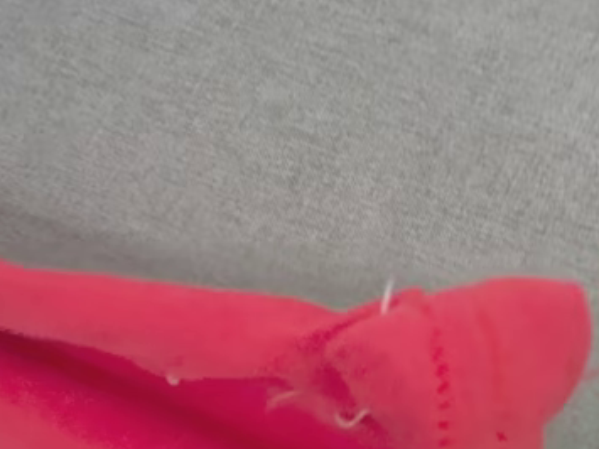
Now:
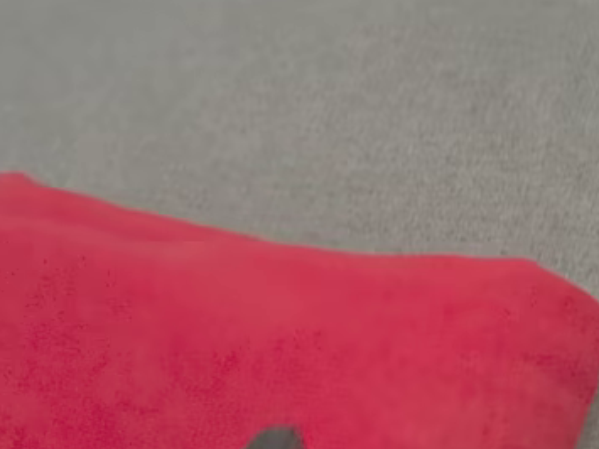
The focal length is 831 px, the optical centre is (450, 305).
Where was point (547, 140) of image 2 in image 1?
[370, 258]
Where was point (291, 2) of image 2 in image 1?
out of view
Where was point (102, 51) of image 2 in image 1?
out of view
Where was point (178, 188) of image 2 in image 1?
out of view
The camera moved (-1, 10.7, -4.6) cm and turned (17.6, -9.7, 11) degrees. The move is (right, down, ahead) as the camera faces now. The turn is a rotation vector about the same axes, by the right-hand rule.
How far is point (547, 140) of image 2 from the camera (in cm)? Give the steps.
Match in image 1: (370, 258)
Lens distortion: small
Corrected for the turn = (370, 258) rotated by (-17.6, 9.7, -11) degrees = (528, 520)
Disparity in y = 520 − 140 = 380 px
Pixels from centre = 520 − 305 = 215 px
Depth = (focal length × move down − pixels from centre × move ahead) ÷ disparity = (831 × 10.7 − 215 × (-4.6)) ÷ 380 = (8891.7 − (-989)) ÷ 380 = 9880.7 ÷ 380 = 26.0 cm
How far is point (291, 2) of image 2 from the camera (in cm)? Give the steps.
Match in image 1: out of view, so can't triangulate
Depth ≈ 36.0 cm
